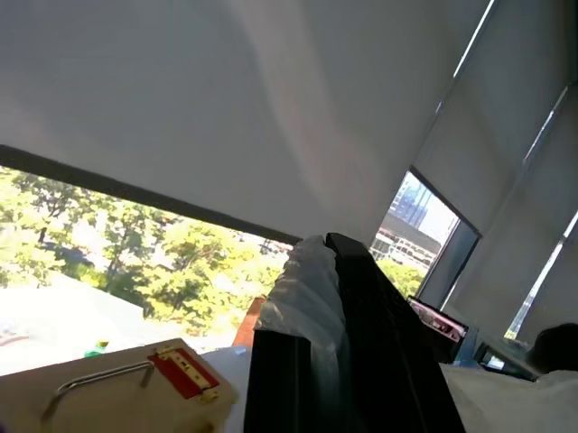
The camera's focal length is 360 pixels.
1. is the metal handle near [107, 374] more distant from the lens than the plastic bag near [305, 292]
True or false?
True
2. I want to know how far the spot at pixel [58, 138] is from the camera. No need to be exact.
543 mm
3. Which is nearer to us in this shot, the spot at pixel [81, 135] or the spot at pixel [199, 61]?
The spot at pixel [81, 135]
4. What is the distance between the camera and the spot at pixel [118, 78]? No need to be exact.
578 mm
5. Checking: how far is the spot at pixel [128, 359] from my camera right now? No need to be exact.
422 mm
